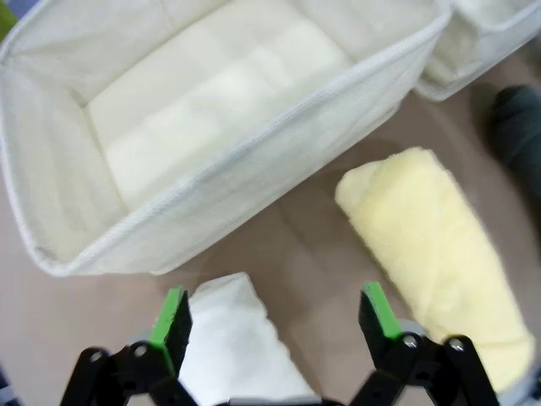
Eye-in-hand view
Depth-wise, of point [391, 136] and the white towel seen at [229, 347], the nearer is the white towel seen at [229, 347].
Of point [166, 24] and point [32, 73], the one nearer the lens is point [32, 73].
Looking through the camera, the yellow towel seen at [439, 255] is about 7.3 inches away.
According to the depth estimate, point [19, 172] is 5.8 inches from the camera.
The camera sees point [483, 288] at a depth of 7.0 inches.
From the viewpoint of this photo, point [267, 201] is 9.7 inches away.
